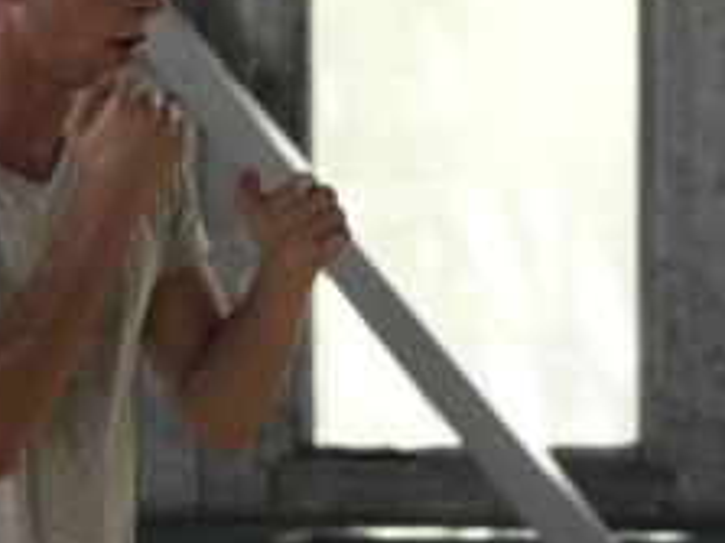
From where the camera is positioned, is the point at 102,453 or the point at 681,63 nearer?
the point at 102,453

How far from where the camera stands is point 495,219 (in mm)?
4968

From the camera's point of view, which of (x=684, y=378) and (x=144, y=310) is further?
(x=684, y=378)

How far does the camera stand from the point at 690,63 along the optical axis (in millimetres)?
4861

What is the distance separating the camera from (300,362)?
16.6 feet

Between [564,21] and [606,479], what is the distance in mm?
1056

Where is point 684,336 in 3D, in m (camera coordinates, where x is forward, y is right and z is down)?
(4.89, 0.73, 0.15)

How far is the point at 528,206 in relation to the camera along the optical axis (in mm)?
4950

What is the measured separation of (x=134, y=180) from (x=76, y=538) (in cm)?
34

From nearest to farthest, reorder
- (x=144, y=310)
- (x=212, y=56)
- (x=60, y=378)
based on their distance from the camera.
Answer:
(x=60, y=378)
(x=144, y=310)
(x=212, y=56)

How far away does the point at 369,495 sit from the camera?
5.05 metres

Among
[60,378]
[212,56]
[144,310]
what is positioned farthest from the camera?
[212,56]

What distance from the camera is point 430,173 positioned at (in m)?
5.01

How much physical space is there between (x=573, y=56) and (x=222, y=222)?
0.91 m

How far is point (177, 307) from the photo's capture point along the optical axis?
225cm

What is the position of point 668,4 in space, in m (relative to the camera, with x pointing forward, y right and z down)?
(4.86, 0.69, -0.60)

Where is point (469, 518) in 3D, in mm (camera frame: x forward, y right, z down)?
(4990, 248, 573)

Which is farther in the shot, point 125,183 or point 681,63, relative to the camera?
point 681,63

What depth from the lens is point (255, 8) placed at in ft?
16.6

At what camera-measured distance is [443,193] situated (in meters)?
5.01

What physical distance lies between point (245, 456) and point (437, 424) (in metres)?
0.47

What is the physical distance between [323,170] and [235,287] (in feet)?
1.14

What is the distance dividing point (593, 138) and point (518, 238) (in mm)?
288
